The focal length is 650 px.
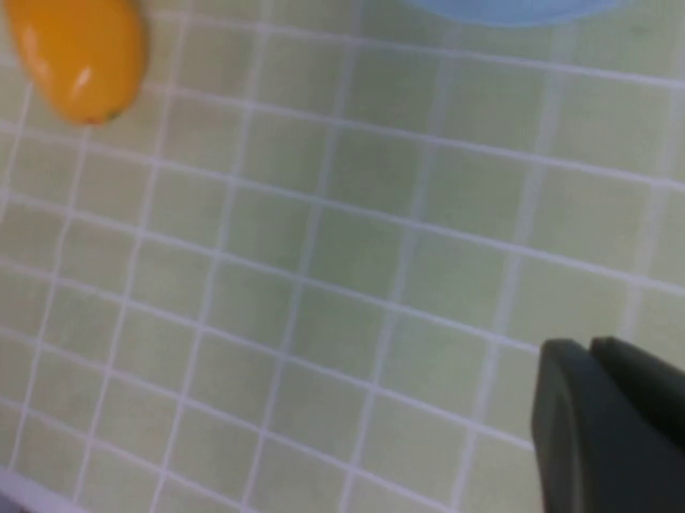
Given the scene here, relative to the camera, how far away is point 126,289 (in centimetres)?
35.7

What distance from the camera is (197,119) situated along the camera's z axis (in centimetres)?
34.8

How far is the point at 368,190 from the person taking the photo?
31.6cm

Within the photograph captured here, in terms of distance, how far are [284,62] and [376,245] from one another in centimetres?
10.7

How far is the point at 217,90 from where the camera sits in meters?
0.34

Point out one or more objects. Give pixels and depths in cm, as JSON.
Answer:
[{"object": "mango", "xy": [80, 55], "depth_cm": 32.0}]

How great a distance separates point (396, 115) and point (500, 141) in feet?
0.17

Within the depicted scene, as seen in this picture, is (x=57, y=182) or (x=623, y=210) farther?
(x=57, y=182)

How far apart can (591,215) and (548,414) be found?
19.3cm

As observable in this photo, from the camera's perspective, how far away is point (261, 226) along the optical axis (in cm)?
33.3

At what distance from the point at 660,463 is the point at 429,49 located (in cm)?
26.7

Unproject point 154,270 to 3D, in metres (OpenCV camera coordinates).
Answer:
(-0.101, 0.000, 0.352)

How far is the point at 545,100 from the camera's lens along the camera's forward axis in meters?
0.29

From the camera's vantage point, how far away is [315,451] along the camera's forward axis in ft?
1.04

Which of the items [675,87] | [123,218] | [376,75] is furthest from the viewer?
[123,218]

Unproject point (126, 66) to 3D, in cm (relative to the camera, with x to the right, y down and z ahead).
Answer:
(-10.8, -10.3, 33.1)

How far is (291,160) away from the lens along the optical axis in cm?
33.0

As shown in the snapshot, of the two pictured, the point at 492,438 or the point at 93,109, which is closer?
the point at 492,438
